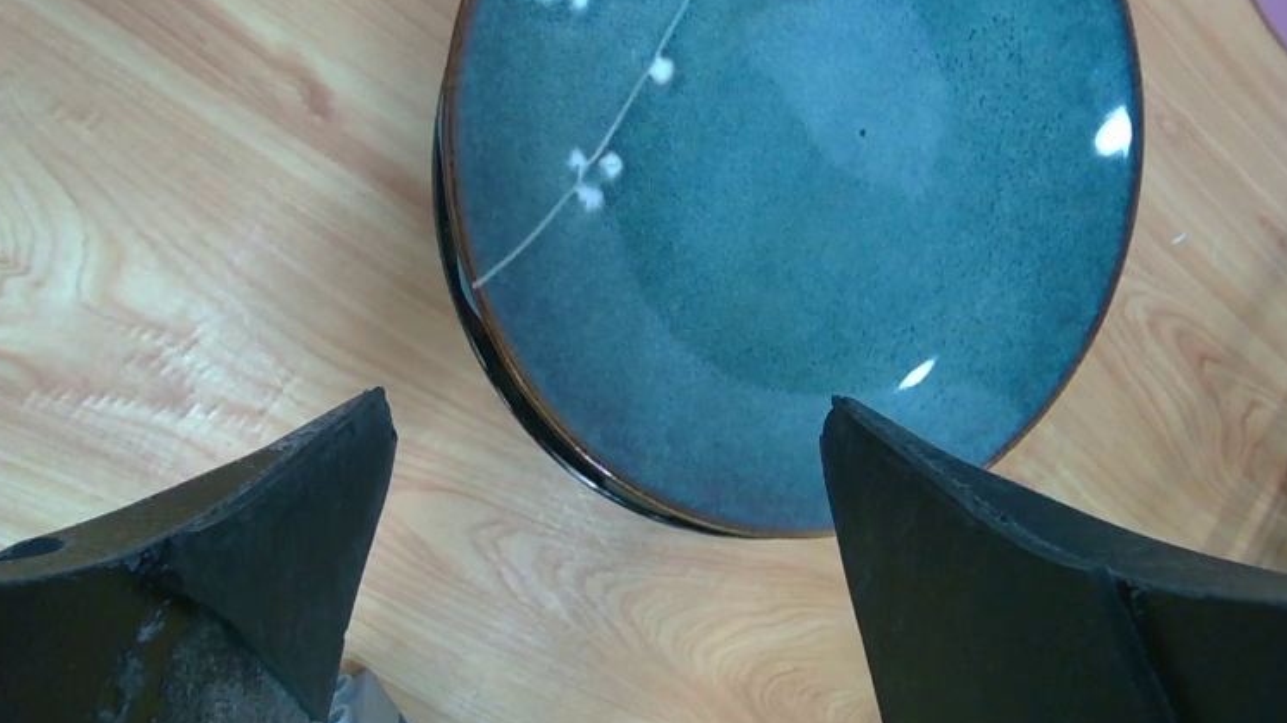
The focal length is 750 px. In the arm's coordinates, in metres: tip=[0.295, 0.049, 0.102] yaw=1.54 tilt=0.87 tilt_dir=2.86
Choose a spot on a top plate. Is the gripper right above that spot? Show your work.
Top plate: pixel (791, 118)
Spot straight below the gripper: (564, 384)
Error right in the picture ≈ 0.068 m
Error up in the picture ≈ 0.073 m
Picture right, in the arm's axes = (cos(yaw), sin(yaw)) = (cos(1.54), sin(1.54)) = (0.031, 1.000)
Picture up, in the arm's axes = (-sin(yaw), cos(yaw)) = (-1.000, 0.031)
Move = error right · picture right + error up · picture up = 0.068 · (0.031, 1.000) + 0.073 · (-1.000, 0.031) = (-0.071, 0.070) m
Target = tip + move = (0.295, 0.049) + (-0.071, 0.070) = (0.224, 0.119) m
Distance to move = √((-0.071)² + 0.070²) = 0.100 m
Lined up (within 0.02 m)? 0.100 ≥ 0.02, so no
